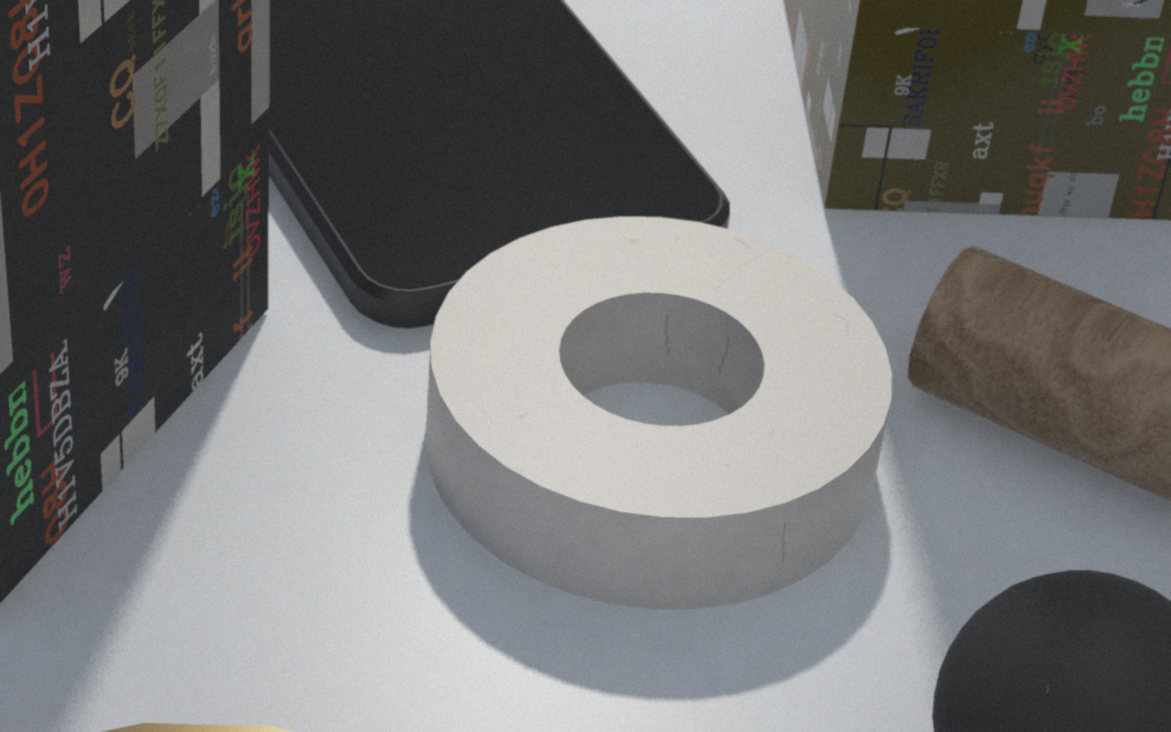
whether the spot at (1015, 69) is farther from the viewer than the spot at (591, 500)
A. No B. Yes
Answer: B. Yes
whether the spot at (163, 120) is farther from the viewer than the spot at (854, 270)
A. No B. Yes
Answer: A. No
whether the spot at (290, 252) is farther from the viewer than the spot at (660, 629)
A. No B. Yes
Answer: B. Yes
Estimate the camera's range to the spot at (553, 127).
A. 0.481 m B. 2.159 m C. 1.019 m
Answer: A. 0.481 m
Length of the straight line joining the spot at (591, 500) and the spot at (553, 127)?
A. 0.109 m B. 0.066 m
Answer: A. 0.109 m
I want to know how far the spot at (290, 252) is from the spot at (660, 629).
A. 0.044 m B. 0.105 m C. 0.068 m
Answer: B. 0.105 m
